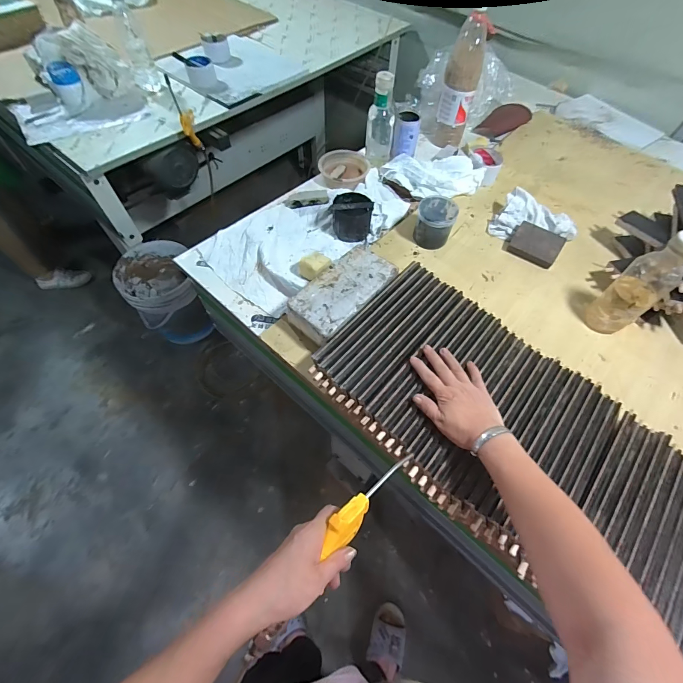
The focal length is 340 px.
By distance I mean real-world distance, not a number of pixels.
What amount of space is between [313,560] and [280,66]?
1.434 m

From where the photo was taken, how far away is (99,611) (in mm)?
1114

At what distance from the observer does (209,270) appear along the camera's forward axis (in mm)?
726

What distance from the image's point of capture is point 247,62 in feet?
3.857

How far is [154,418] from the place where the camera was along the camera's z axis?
1482mm

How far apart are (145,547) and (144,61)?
1.541m

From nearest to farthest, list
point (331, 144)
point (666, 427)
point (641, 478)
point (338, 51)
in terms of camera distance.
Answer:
point (641, 478), point (666, 427), point (338, 51), point (331, 144)

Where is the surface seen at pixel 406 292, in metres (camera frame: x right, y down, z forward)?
(0.119, -0.089, 0.620)

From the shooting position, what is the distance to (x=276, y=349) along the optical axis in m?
0.608

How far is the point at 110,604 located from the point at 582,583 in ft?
4.670

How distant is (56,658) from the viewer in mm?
1049

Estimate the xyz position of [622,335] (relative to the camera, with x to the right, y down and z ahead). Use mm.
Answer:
(553, -12, 647)

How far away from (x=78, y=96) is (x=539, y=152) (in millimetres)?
1310

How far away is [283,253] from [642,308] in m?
0.699

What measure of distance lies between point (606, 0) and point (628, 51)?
16.2cm

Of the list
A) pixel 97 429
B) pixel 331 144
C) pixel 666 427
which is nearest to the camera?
pixel 666 427

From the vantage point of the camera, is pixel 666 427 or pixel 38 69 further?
pixel 38 69

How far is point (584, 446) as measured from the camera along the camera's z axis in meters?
0.485

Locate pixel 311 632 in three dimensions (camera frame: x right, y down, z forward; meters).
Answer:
(-0.094, 0.927, 1.089)

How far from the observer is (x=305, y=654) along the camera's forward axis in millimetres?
974

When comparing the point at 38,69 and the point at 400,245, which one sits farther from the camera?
the point at 38,69

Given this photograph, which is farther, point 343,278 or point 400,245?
point 400,245

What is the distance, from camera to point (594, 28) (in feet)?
3.534
